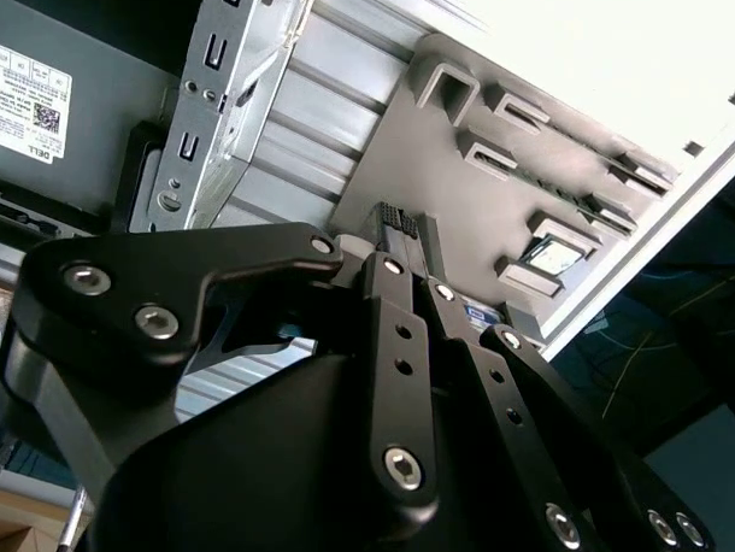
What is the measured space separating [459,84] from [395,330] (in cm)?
25.4

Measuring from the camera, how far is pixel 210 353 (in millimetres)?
96

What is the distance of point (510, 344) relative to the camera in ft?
0.394

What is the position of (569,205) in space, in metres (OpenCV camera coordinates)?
(0.158, -0.055, 0.373)

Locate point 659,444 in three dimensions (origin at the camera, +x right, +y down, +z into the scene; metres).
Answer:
(1.098, 0.632, 1.798)

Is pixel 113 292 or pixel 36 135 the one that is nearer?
pixel 113 292

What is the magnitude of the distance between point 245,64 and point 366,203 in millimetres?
207

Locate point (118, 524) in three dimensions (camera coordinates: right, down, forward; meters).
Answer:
(-0.027, 0.027, 0.051)

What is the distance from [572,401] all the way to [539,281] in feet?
1.032

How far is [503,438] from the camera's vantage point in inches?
3.14

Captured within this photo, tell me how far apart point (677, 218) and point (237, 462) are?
1.396ft

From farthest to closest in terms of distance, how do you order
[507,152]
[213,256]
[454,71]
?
1. [507,152]
2. [454,71]
3. [213,256]

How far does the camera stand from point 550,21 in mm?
308

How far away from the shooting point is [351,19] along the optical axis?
0.309 m

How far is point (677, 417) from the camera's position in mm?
1738

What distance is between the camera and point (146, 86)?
18.4 centimetres

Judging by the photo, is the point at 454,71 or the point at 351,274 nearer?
the point at 351,274

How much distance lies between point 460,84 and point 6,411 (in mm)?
293

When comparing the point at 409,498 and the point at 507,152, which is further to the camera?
the point at 507,152

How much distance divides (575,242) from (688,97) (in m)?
0.126

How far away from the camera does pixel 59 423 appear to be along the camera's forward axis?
2.79 inches

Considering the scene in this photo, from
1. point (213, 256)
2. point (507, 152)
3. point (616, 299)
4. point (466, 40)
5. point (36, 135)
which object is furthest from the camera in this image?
point (616, 299)

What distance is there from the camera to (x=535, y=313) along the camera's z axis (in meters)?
0.435
